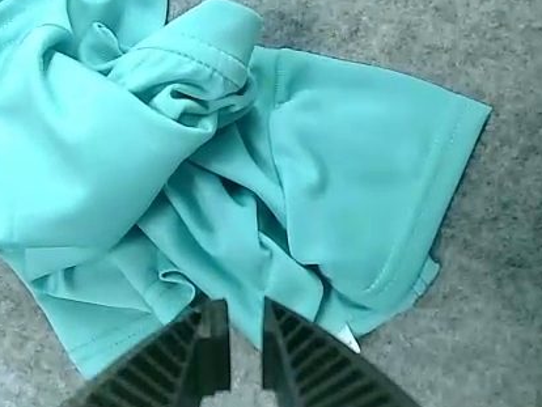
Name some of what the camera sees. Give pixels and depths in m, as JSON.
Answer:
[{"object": "crumpled teal shirt", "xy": [147, 151], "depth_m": 0.215}]

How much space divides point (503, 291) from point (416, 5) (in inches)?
5.43

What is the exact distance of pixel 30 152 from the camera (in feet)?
0.768

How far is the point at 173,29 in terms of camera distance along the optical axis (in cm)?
22.4

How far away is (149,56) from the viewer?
0.224 meters

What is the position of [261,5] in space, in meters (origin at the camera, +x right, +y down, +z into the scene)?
(-0.005, -0.095, 0.287)

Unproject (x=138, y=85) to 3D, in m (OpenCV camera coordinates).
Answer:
(-0.049, -0.044, 0.220)

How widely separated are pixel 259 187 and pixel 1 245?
0.362 ft

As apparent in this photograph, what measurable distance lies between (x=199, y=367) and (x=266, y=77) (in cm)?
18.5

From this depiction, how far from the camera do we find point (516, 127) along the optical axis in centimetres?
27.2

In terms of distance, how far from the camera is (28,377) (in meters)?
0.287

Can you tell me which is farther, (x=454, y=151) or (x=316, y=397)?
(x=454, y=151)

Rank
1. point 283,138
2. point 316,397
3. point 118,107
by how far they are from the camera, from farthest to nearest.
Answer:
point 283,138, point 118,107, point 316,397

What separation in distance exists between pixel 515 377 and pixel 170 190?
176 millimetres

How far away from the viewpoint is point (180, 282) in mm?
262

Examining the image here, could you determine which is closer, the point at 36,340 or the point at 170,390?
the point at 170,390

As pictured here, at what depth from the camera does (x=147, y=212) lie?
0.260 m

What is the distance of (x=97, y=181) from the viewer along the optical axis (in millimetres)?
220
